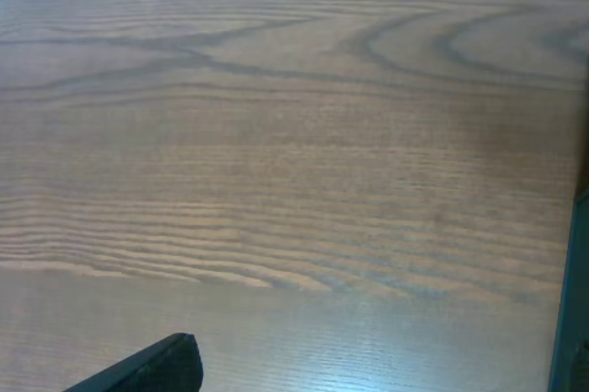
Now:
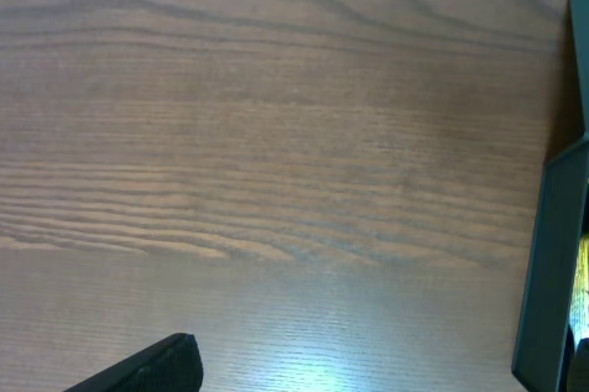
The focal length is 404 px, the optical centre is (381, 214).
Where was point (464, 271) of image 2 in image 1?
[495, 305]
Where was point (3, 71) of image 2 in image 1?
[93, 123]
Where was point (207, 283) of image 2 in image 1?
[251, 311]
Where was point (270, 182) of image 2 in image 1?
[311, 217]
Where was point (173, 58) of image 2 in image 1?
[230, 108]
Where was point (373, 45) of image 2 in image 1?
[406, 90]
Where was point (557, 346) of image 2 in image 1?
hidden
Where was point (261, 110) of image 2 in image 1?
[305, 152]
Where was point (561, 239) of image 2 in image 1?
out of view
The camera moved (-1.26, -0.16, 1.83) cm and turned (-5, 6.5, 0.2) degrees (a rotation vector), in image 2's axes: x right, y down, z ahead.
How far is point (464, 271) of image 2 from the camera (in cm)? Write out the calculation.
Match in image 1: (495, 305)
Lens distortion: small
With the camera's turn undone = (495, 305) rotated by (5, -6.5, -0.2) degrees = (446, 266)
Shift in x = 446 - 464 = -18 px
Pixels from centre = 446 - 381 = 65 px
Depth = (focal length · move right - pixels from centre · move ahead) / shift = (404 · (-1.26) - 65 · 1.83) / (-18) = (-509.04 - 118.95) / (-18) = -627.99 / (-18) = 34.9 cm
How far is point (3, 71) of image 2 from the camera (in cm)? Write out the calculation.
Match in image 1: (93, 123)
Lens distortion: small
With the camera's turn undone = (93, 123) rotated by (5, -6.5, -0.2) degrees = (8, 75)
Shift in x = 8 - 3 = 5 px, too small to triangulate
Depth by eye ≈ 38.6 cm
